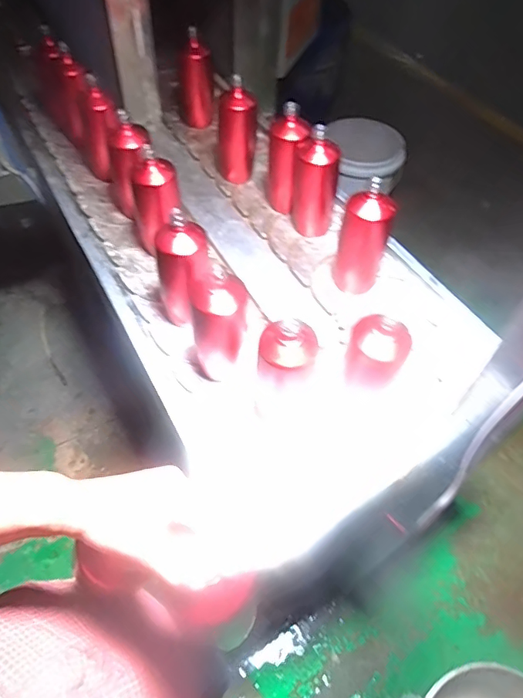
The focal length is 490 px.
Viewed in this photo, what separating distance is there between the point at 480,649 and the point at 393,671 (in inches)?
9.27

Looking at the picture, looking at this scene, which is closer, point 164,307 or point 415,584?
point 164,307

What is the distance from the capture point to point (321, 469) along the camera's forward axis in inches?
31.98

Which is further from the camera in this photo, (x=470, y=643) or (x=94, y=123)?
(x=470, y=643)

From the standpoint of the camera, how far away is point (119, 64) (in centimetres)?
105.3

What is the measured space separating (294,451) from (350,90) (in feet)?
5.842

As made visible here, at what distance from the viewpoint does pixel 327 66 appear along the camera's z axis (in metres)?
2.016

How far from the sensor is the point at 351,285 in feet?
2.925

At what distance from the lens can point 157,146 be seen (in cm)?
115.0

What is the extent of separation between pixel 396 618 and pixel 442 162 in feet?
6.046

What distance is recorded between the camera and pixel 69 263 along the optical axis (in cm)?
181.6

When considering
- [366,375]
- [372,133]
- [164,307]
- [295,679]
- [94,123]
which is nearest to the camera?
[366,375]

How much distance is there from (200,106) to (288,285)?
22.18 inches

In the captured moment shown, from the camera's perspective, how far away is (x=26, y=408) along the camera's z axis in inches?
60.74

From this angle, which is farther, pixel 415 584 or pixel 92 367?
pixel 92 367

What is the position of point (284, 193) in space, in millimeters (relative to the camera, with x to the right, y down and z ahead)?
(47, -320, 1015)

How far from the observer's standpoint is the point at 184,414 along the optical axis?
79.8 cm

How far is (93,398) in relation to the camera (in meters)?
1.607

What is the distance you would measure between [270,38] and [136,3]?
1.137 feet

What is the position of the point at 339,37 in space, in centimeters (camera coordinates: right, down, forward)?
(31.0, -123.1, 195.0)

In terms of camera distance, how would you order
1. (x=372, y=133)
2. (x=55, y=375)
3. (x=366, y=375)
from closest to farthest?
1. (x=366, y=375)
2. (x=55, y=375)
3. (x=372, y=133)

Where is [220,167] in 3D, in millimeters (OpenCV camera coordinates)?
(-92, -403, 1093)

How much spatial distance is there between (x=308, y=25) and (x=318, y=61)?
0.390m
